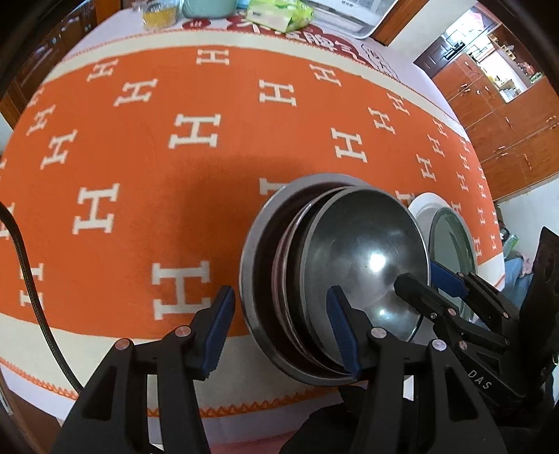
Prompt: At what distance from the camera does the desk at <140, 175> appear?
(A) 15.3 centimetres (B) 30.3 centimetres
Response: A

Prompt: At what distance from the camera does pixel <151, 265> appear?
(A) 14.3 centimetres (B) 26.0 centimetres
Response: A

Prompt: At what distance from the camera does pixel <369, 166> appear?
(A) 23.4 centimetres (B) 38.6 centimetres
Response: A

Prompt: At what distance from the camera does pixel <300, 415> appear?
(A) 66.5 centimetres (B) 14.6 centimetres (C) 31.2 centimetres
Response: B

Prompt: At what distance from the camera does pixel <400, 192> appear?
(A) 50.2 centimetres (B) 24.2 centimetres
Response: B

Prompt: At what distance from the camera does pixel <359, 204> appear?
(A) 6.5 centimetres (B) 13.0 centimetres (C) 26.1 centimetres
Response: B

